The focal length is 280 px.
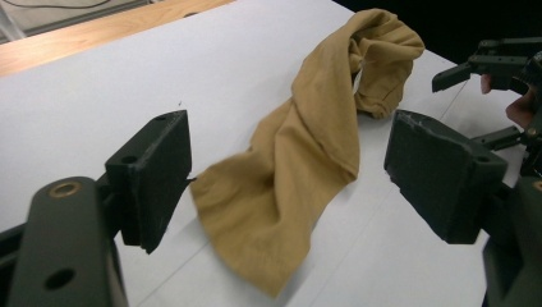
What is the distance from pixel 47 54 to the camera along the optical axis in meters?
0.362

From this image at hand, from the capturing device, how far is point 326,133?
27.3 cm

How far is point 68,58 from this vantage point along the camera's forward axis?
337mm

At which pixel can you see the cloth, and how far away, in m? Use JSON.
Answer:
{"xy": [307, 154], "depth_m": 0.279}

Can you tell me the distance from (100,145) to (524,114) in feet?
1.389

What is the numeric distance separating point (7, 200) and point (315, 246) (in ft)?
0.841

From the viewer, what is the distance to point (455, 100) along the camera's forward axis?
418 mm

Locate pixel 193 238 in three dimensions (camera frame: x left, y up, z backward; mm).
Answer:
(64, -71, -230)

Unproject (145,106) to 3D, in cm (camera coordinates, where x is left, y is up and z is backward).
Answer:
(14.1, 5.2, -30.9)

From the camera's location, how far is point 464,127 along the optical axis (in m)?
0.383

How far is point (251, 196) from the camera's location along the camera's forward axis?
0.254 meters

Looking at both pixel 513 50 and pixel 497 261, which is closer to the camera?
pixel 497 261

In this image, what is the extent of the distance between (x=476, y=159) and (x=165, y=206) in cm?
9.0

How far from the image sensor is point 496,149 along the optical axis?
264mm

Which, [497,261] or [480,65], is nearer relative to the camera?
[497,261]

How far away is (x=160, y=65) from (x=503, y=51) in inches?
15.55

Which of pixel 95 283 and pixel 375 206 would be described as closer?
pixel 95 283

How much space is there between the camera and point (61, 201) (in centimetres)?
6.4
